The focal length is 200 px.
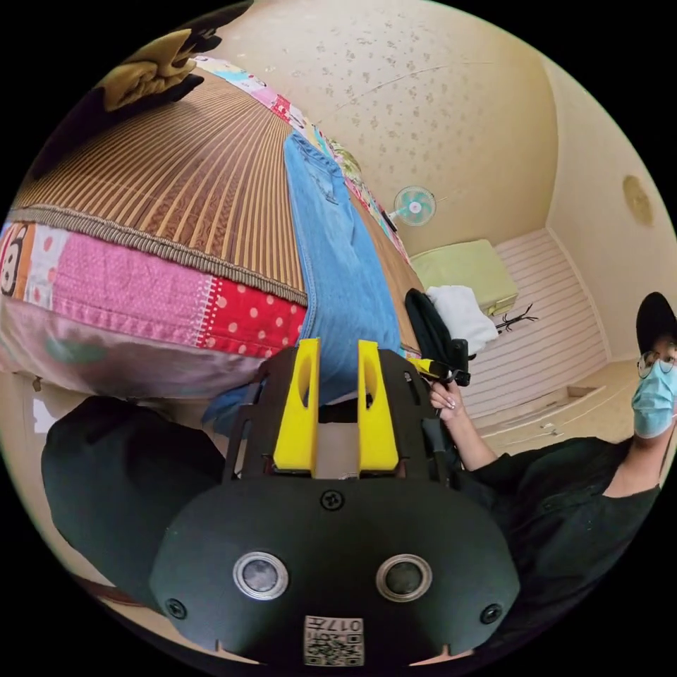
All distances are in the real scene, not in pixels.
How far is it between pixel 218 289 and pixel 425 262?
2.513 metres

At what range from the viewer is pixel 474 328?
825 mm

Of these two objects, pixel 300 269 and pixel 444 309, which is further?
pixel 444 309

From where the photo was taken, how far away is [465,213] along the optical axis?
5.404 feet

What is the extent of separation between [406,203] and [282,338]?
69.31 inches

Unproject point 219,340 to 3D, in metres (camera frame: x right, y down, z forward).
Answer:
(-0.108, -0.005, 0.157)

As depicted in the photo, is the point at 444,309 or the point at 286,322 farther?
the point at 444,309

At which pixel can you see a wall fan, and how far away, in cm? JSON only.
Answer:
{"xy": [413, 206], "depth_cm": 135.6}

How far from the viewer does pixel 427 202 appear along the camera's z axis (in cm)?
129.9

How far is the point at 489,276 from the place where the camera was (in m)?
1.868

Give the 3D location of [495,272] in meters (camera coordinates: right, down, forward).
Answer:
(1.805, -0.868, 1.841)

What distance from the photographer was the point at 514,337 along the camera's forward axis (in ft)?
6.484

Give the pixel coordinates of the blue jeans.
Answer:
[338, 268]

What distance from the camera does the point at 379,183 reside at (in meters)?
1.337

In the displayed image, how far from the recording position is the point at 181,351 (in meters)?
0.135

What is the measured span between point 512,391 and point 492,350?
60.1 centimetres

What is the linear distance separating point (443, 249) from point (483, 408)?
2085 mm

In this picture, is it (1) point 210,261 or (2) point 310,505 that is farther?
(1) point 210,261

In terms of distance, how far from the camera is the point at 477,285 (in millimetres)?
1916

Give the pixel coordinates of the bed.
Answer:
(140, 296)
